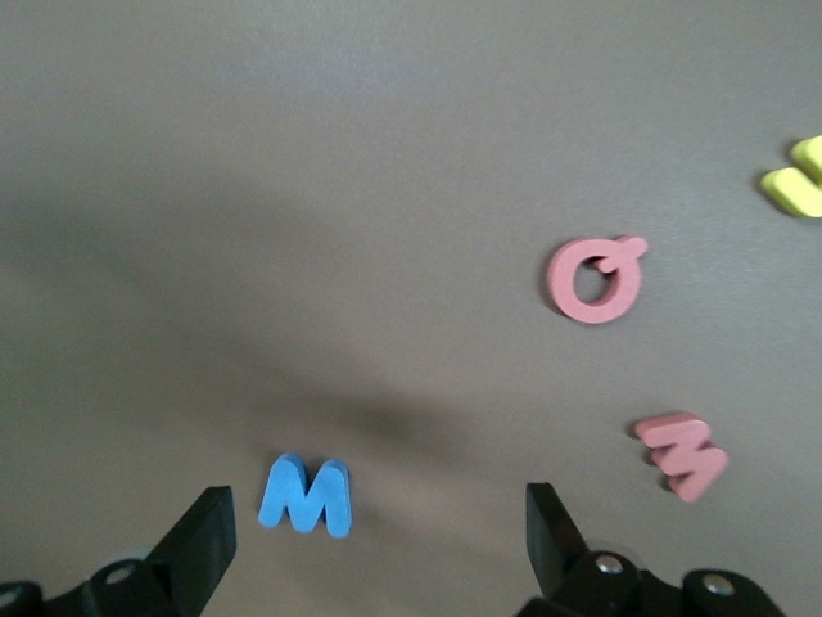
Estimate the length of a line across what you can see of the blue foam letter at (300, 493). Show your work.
Actual size ≈ 3.5 cm
Endpoints: (266, 488), (349, 500)
Apparent size = sqrt((349 - 266)^2 + (500 - 488)^2) = 84 px
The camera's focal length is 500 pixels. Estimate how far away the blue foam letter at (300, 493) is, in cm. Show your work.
Depth = focal length * actual size / apparent size = 500 * 3.5 / 84 = 20.8 cm
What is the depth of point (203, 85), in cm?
19.1
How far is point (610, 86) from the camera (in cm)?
18.2
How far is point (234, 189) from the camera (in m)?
0.197
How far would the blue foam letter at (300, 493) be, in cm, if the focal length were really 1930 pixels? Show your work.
Depth = focal length * actual size / apparent size = 1930 * 3.5 / 84 = 80.4 cm
